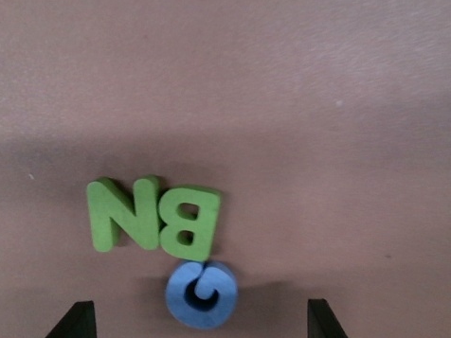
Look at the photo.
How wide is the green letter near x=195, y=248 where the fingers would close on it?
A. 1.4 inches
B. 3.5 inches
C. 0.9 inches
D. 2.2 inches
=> C. 0.9 inches
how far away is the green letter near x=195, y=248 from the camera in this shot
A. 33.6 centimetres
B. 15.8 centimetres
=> B. 15.8 centimetres
